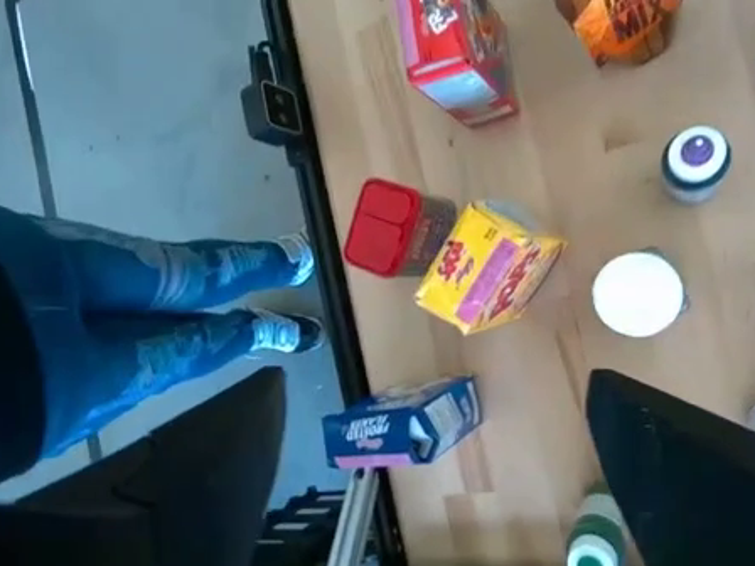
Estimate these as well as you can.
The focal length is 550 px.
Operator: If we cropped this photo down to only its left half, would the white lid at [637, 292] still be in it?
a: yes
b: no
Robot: b
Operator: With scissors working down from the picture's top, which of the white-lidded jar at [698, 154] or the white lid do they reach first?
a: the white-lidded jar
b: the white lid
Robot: a
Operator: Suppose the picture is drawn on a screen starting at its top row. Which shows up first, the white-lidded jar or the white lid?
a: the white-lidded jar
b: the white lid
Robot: a
